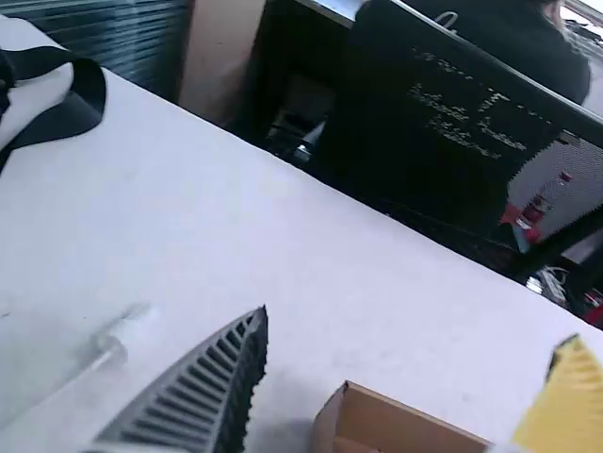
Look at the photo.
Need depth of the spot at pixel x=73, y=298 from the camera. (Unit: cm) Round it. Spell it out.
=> Twenty-nine centimetres
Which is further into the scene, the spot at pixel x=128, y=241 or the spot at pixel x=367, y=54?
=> The spot at pixel x=367, y=54
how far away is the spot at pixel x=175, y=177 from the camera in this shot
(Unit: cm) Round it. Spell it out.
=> Forty-three centimetres
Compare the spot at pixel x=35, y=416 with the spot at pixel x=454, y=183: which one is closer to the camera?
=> The spot at pixel x=35, y=416
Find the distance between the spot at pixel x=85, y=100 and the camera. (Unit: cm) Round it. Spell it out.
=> Forty-four centimetres
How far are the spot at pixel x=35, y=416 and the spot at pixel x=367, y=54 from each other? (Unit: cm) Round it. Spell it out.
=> Fifty-eight centimetres
